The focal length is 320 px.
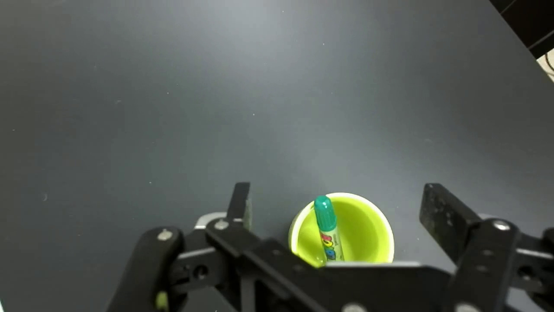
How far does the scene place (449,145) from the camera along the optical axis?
0.385 m

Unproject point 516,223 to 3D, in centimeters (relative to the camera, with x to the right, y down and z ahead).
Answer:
(27.3, 7.5, 36.5)

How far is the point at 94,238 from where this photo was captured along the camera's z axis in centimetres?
35.6

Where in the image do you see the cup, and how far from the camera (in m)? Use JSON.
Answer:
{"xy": [366, 229], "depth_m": 0.306}

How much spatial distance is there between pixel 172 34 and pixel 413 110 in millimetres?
322

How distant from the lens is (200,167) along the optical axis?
37.5 centimetres

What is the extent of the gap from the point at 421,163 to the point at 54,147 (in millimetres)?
438

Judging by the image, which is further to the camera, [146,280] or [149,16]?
[149,16]

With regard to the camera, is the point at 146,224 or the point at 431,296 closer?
the point at 431,296

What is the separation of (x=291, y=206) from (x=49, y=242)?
0.893 ft

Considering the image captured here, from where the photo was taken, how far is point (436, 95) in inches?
15.69

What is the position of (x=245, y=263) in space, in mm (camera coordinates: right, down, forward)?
(-10, 31, 92)

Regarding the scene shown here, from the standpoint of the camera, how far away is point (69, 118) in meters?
0.386

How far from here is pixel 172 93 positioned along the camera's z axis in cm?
39.5

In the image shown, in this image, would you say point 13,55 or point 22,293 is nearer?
point 22,293

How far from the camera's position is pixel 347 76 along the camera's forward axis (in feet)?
1.321

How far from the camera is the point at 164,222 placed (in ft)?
1.183

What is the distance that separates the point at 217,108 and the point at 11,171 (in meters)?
0.249

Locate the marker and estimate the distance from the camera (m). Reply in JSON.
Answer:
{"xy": [326, 214], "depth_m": 0.261}
